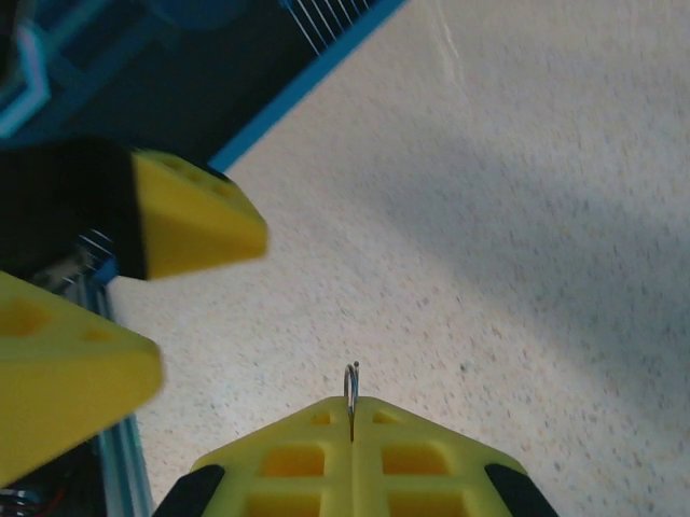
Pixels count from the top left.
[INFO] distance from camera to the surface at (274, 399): 36.5 cm
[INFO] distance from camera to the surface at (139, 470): 39.5 cm
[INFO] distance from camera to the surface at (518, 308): 30.4 cm
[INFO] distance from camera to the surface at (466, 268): 34.1 cm
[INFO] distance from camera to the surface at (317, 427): 7.6 cm
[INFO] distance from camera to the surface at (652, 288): 26.8 cm
